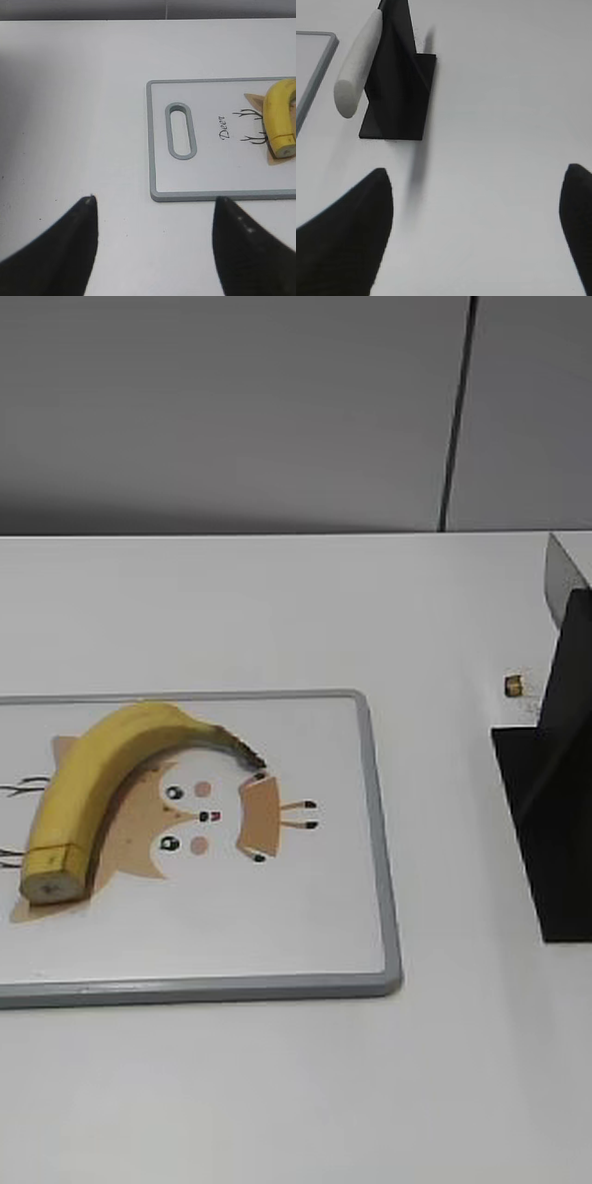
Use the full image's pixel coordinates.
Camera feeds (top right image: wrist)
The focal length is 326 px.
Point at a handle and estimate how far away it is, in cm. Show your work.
Location: (357, 60)
Edge pixels: (345, 57), (370, 66)
Apparent size = sqrt((370 - 345)^2 + (66 - 57)^2) = 27 px
Physical size: about 2.2 cm
Depth = focal length * physical size / apparent size = 326 * 2.2 / 27 = 26.6 cm
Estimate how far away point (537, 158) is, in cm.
40.1
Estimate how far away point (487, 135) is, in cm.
41.9
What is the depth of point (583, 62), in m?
0.505
